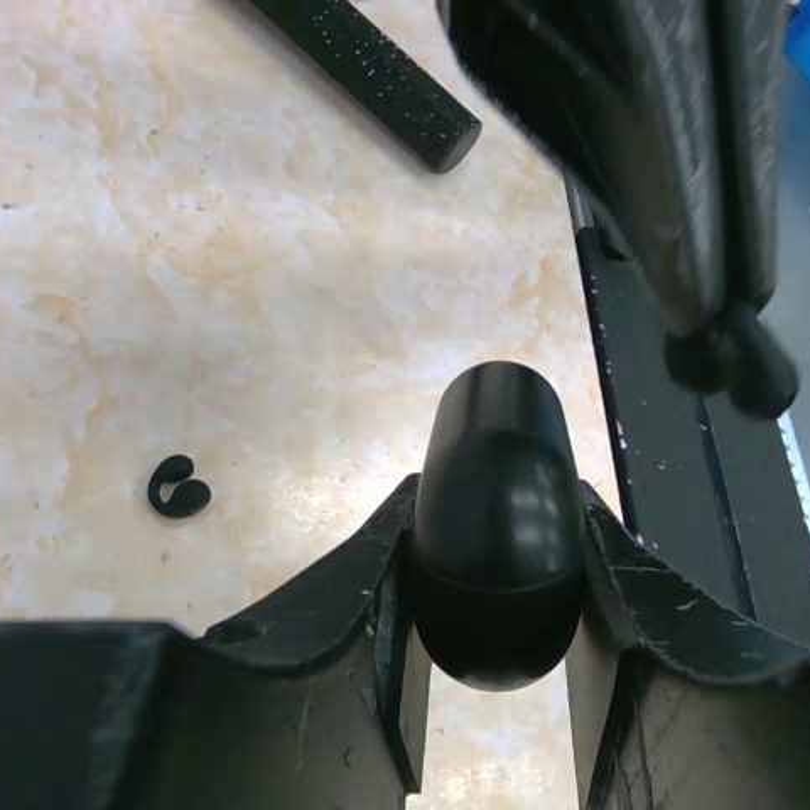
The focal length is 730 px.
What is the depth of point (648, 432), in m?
0.418
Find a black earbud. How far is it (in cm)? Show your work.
Pixel: (188, 498)
Opposite edges: (160, 464), (191, 515)
Apparent span = sqrt((191 - 160)^2 + (515 - 464)^2) = 60 px
True span: about 2.5 cm
Distance from the camera = focal length * true span / apparent span = 730 * 2.5 / 60 = 30.4 cm
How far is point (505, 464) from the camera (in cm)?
10.0
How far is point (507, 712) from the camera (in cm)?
32.1
